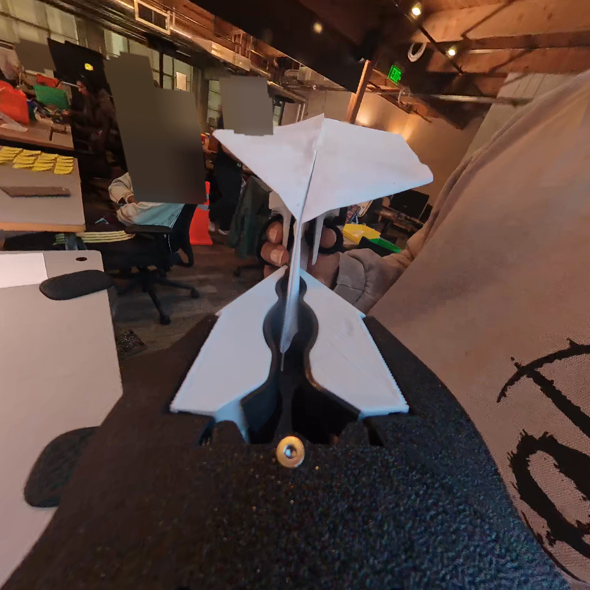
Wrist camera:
Q1. the camera and the spot at 302,21 more than 8.7m apart? Answer yes or no.
A1. No

Q2. Depth check: is the spot at 66,367 in front of the spot at 30,94 from the camera's point of view? Answer yes or no.
A2. Yes

Q3. Give me the range from the camera to the spot at 563,420. Give it in meters.
A3. Around 0.144m

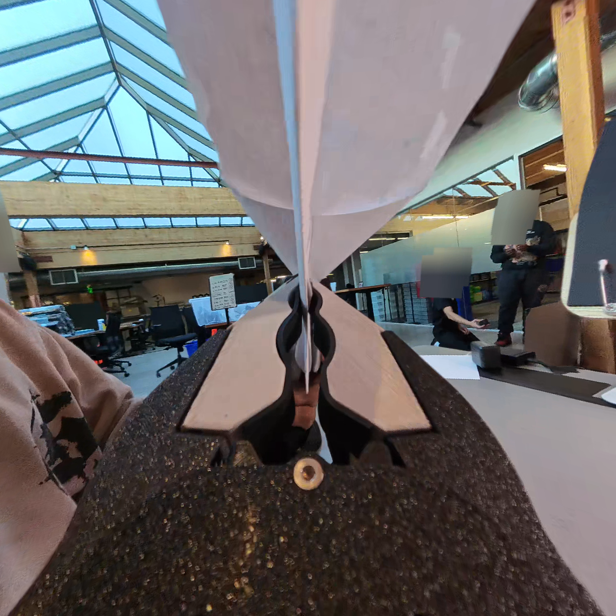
Q4. the camera and the spot at 275,172 more than 0.17m apart? Answer yes or no.
A4. No

Q5. Depth check: is the spot at 392,383 in front of the spot at 321,302 from the camera's point of view? Answer yes or no.
A5. Yes

Q6. Give me the range from the camera to the spot at 291,166. Give it in meters.
A6. Around 0.081m

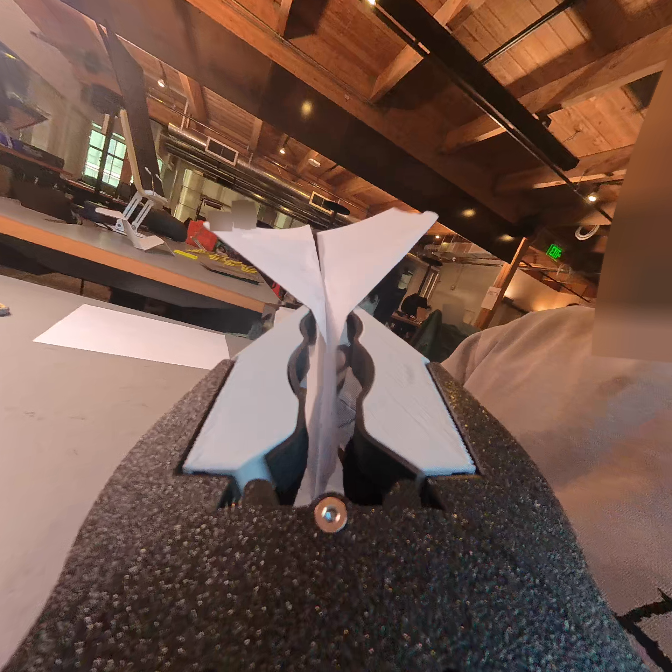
Q7. the camera and the spot at 475,390 more than 0.8m apart? Answer yes or no.
A7. No

Q8. Depth check: is the spot at 645,499 in front of the spot at 241,282 from the camera's point of view? Answer yes or no.
A8. Yes

Q9. Give me the range from the camera to the spot at 480,180. Give it in meters.
A9. Around 4.478m

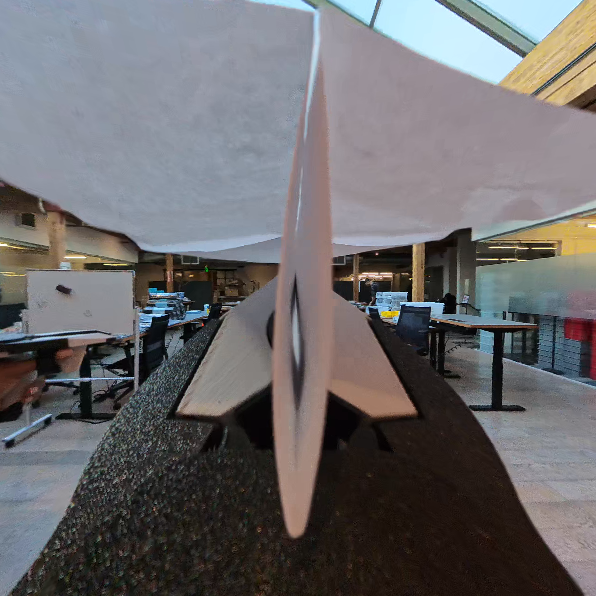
Q10. the camera and the spot at 474,26 more than 2m apart? Answer yes or no.
A10. Yes

Q11. Depth check: is the spot at 135,374 in front of the spot at 373,18 from the camera's point of view? Answer yes or no.
A11. Yes

Q12. Give me the range from the camera to the spot at 401,320. Give it in meters.
A12. Around 3.678m

